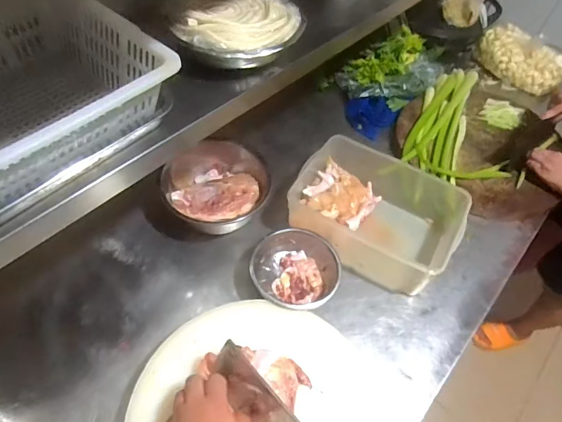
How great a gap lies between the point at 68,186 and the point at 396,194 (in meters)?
0.685

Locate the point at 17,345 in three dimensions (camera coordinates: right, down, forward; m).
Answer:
(-0.457, 0.233, 0.728)

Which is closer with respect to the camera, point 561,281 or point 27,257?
point 27,257

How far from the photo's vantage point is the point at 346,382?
0.683 m

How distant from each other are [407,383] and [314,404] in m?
0.188

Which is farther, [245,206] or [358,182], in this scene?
[358,182]

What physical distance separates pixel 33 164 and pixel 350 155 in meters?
0.642

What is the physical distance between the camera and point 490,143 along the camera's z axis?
107.0 centimetres

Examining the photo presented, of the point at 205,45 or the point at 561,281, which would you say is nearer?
the point at 205,45

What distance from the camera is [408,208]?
0.971 meters

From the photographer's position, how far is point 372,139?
1123 millimetres

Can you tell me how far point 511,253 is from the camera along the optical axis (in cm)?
91.8

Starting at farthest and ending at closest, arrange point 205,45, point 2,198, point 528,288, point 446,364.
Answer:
1. point 528,288
2. point 446,364
3. point 205,45
4. point 2,198

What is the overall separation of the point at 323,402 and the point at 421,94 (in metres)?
0.859

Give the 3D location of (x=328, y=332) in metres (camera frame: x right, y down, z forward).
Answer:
(0.080, 0.202, 0.704)

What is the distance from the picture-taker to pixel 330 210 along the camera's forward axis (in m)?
0.892

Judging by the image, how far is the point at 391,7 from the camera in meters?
1.009

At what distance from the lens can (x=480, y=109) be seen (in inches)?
45.36

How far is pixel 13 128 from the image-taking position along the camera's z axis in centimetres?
58.3

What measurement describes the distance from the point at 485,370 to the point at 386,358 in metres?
1.086

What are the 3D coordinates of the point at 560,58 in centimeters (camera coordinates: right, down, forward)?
(83.4, -45.6, 126.6)

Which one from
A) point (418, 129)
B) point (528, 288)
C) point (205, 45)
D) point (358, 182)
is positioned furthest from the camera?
point (528, 288)

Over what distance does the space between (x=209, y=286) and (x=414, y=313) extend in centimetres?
39.1
